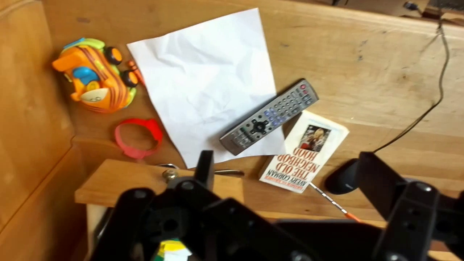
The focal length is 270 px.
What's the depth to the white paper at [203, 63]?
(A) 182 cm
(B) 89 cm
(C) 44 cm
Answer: C
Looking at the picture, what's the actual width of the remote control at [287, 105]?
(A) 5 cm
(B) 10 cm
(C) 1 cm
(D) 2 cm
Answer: A
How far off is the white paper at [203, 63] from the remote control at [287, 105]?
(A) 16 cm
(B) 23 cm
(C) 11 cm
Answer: A
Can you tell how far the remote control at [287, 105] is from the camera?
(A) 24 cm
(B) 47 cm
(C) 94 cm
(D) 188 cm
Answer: B
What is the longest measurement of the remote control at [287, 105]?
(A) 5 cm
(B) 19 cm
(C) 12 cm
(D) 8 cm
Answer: B
